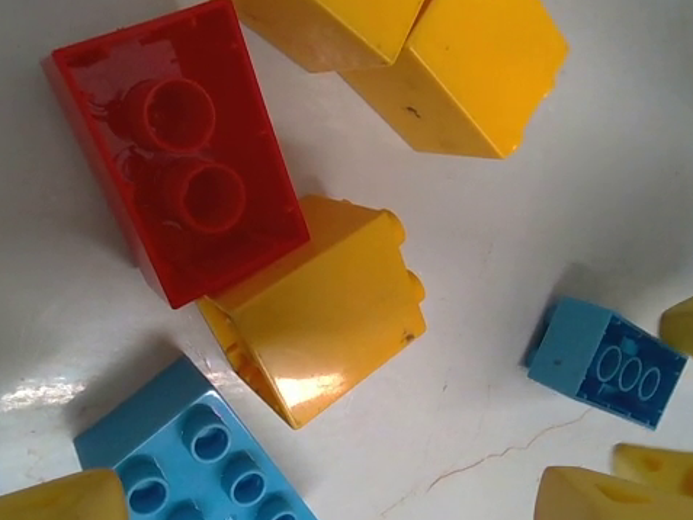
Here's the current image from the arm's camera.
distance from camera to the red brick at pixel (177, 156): 10 cm
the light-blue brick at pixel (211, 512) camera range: 12 cm
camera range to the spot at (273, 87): 13 cm
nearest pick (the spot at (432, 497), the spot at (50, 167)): The spot at (50, 167)
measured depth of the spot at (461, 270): 18 cm
